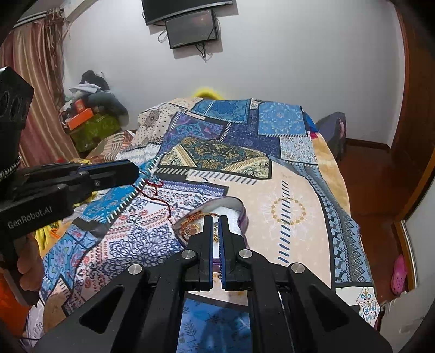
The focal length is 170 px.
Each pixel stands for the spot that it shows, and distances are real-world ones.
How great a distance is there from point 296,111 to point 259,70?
77.5 centimetres

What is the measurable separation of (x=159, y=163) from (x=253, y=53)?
122.9 centimetres

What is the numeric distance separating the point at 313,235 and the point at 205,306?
0.525ft

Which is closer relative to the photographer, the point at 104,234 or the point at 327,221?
the point at 327,221

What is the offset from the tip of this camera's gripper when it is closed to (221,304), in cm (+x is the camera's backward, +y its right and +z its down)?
(-1.2, 1.0, 9.6)

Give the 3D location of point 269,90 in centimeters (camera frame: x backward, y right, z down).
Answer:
(-119.7, 47.6, -74.1)

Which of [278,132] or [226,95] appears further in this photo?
[226,95]

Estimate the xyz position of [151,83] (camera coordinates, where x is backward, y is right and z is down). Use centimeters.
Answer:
(-131.8, -56.0, -90.5)

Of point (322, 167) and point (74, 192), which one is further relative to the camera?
point (322, 167)

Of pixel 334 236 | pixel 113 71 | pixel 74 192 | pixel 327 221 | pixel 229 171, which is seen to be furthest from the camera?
pixel 113 71

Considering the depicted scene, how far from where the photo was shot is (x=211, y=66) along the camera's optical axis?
1.153m

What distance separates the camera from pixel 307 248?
17.2 centimetres

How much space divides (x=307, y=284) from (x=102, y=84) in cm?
199.8

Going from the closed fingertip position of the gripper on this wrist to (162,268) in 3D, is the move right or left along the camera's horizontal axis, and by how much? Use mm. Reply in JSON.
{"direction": "left", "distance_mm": 24}

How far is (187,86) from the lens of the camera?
131.0 cm

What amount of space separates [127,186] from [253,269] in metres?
0.332

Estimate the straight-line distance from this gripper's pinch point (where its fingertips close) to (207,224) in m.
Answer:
0.024

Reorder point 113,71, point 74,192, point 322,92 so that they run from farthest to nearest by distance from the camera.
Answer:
point 113,71 > point 322,92 > point 74,192

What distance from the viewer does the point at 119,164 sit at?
0.121 meters

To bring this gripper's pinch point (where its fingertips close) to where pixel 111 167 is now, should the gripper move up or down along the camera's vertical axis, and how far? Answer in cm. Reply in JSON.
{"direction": "up", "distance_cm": 4.6}

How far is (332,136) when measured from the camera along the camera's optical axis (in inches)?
40.08

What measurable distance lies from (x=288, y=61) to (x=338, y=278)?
1426 millimetres

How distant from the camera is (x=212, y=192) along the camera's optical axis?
0.975 ft

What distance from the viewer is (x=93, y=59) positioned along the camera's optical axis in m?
1.131

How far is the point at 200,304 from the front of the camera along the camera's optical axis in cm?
14.6

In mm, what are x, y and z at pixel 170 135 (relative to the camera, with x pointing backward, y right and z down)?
(-521, -134, -143)

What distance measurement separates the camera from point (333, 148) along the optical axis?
1035 mm
